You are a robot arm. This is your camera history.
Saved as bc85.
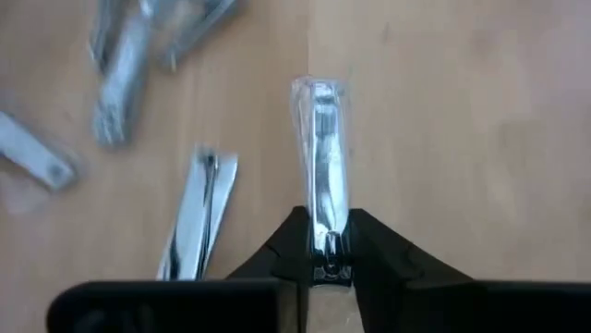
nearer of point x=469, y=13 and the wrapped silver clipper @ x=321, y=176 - The wrapped silver clipper @ x=321, y=176
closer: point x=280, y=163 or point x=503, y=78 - Point x=280, y=163
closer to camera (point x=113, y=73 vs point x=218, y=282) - Point x=218, y=282
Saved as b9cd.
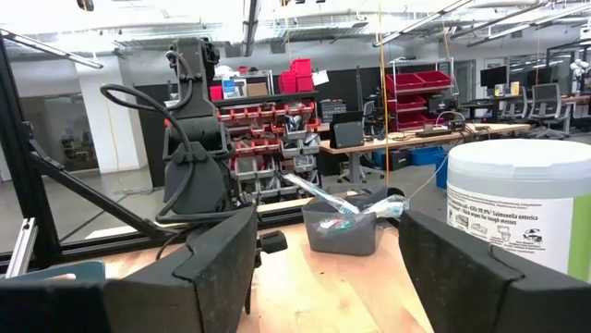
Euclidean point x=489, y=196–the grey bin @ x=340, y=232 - 322 mm
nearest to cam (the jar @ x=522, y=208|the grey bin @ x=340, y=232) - The jar
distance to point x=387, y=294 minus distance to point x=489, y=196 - 183 mm
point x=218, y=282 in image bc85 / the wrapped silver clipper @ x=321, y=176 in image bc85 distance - 73 mm
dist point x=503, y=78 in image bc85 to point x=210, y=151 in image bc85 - 180 mm
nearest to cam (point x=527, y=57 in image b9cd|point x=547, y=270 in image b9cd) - Point x=547, y=270 in image b9cd
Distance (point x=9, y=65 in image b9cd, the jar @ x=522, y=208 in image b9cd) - 834 mm
